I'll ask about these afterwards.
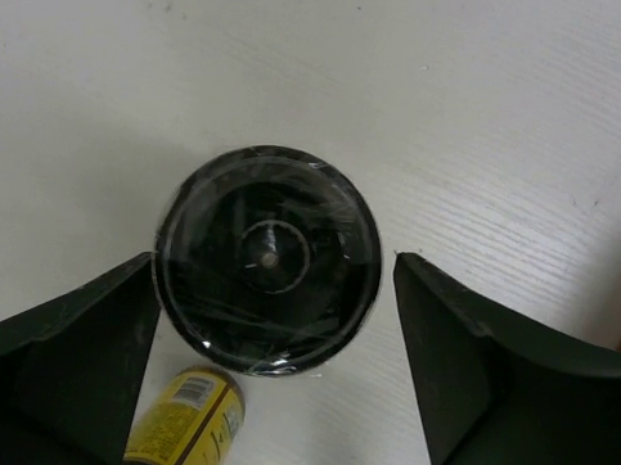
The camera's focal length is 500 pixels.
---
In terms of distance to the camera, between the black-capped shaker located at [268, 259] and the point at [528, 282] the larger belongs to the point at [528, 282].
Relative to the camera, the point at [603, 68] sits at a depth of 0.26 m.
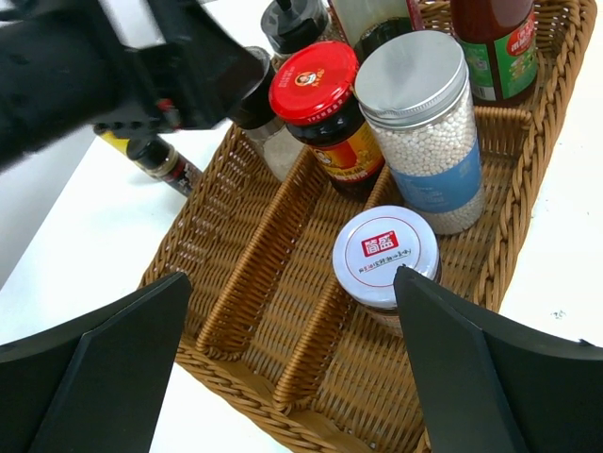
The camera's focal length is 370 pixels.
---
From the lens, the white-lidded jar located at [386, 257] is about 0.21 m away.
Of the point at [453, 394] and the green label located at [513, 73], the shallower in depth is the point at [453, 394].
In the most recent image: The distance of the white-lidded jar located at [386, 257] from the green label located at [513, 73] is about 0.19 m.
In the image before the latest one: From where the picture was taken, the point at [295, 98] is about 0.26 m away.
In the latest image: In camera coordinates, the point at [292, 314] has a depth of 0.33 m.
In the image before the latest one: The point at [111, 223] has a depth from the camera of 0.27 m.
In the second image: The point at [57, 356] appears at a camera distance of 0.07 m.
